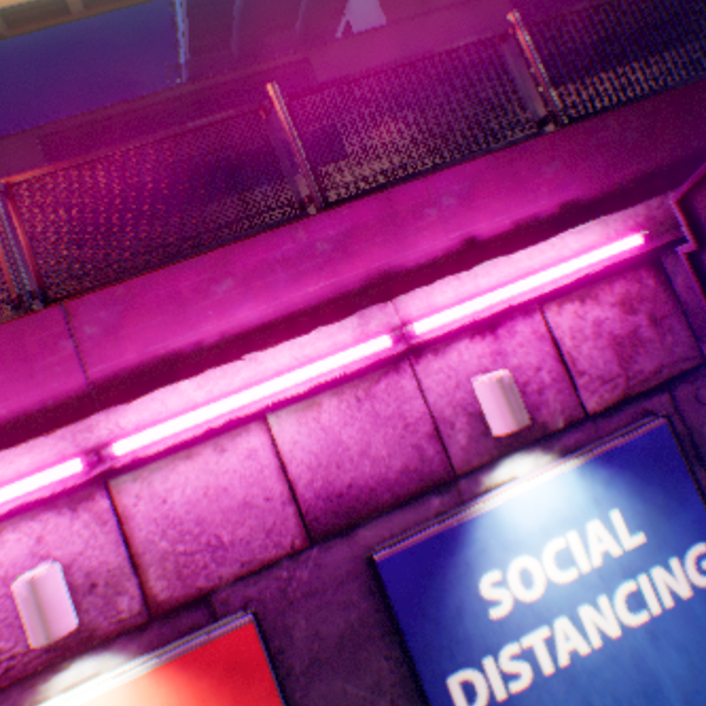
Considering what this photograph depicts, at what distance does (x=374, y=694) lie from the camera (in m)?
5.27

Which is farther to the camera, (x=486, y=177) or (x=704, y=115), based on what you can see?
(x=704, y=115)

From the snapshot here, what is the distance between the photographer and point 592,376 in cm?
571

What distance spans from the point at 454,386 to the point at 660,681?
2.63 metres

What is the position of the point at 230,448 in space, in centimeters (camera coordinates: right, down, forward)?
(-92, 66, 509)

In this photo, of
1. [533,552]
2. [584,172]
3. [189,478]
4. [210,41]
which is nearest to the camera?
[189,478]

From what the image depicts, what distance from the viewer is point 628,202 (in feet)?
19.5

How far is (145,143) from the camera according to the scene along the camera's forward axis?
5676 mm

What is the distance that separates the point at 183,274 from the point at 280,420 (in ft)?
4.38

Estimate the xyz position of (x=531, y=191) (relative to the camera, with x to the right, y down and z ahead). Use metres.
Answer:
(1.52, -1.41, 5.76)

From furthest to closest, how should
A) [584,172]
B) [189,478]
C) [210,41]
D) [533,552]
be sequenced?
[210,41]
[584,172]
[533,552]
[189,478]

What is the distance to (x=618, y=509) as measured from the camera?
18.3 feet

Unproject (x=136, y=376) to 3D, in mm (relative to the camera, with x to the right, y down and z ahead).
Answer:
(-1609, 143, 5018)

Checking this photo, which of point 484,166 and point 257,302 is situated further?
point 484,166

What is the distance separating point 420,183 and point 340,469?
2387 millimetres

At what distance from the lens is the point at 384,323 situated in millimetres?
5206

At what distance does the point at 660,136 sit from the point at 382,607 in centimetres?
464

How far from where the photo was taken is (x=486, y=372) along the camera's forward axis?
5.53 metres

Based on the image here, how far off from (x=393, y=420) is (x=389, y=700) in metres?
1.96

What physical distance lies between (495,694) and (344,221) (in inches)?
143

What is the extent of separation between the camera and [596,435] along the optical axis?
5740 mm

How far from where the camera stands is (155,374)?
5.05 metres

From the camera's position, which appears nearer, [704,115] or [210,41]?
[704,115]
